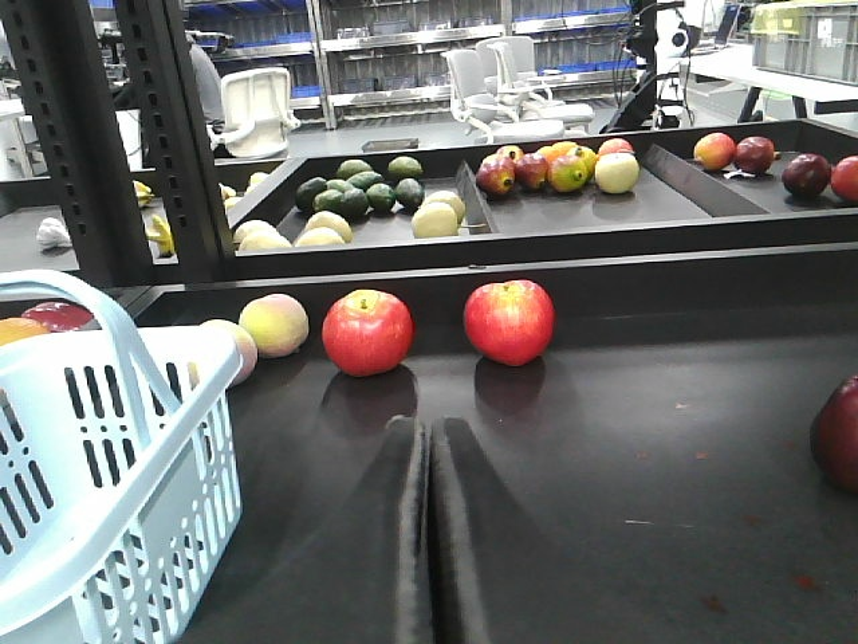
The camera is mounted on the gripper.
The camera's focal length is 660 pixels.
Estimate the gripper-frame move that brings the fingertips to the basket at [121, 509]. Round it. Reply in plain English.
You'd move 15 cm left, 14 cm down and 17 cm forward.
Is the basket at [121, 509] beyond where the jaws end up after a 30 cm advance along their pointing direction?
No
